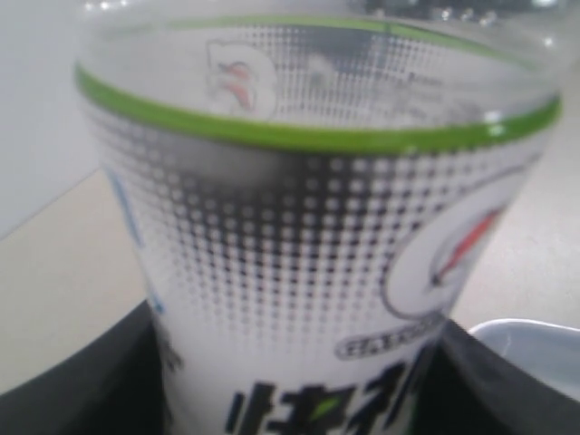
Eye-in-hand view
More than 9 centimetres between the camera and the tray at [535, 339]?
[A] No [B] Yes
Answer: [B]
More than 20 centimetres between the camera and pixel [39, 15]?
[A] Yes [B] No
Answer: [A]
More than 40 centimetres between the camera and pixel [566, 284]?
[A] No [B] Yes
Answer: [A]
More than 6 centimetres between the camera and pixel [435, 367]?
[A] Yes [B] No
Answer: [A]
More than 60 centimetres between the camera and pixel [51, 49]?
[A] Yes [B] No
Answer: [B]
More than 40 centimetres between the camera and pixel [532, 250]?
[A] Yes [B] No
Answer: [B]
